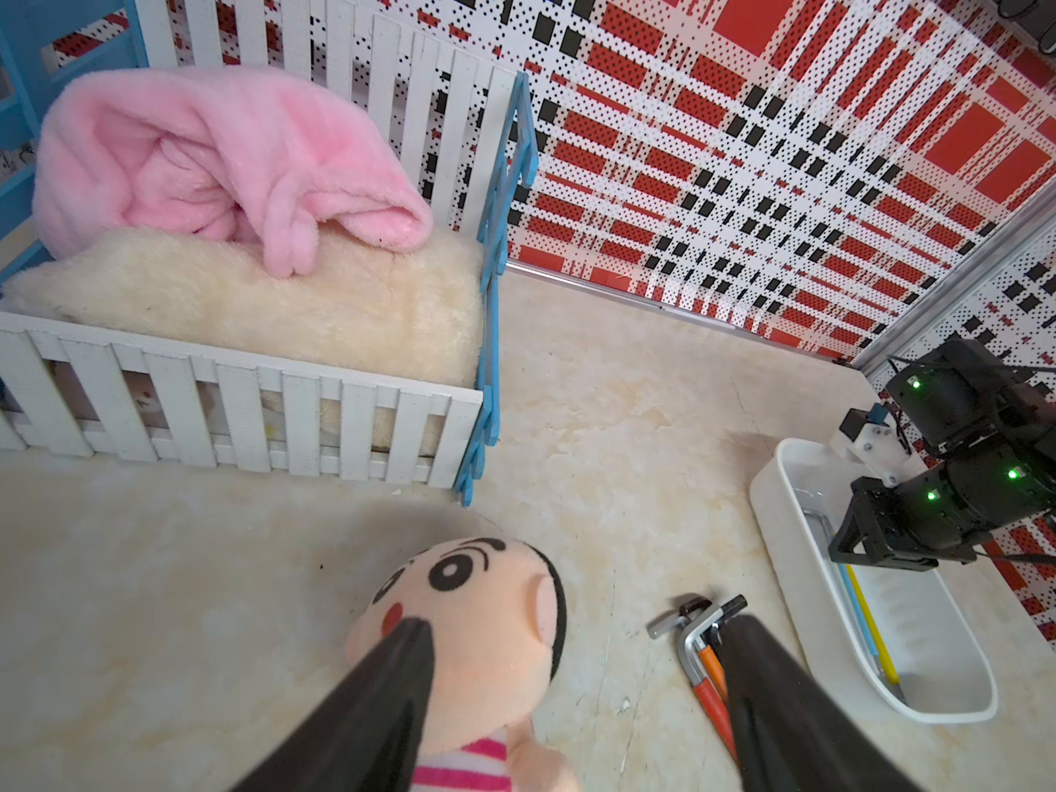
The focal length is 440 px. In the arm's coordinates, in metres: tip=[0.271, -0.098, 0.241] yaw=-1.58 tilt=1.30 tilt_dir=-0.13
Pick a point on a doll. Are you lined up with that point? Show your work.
Doll: pixel (475, 617)
Where the gripper would land if lowered straight down: (440, 760)
Error right in the image ~ 0.002 m
Error up in the image ~ 0.046 m
Image right, in the arm's axes = (cos(yaw), sin(yaw)) = (cos(-1.58), sin(-1.58)) = (-0.009, -1.000)
Image up, in the arm's axes = (-sin(yaw), cos(yaw)) = (1.000, -0.009)
Move = error right * image right + error up * image up = 0.002 * (-0.009, -1.000) + 0.046 * (1.000, -0.009) = (0.046, -0.002) m
New position = tip + move = (0.271, -0.098) + (0.046, -0.002) = (0.317, -0.100) m
Distance to move = sqrt(0.046**2 + (-0.002)**2) = 0.046 m
Lined up (within 0.02 m)? 0.046 >= 0.02, so no
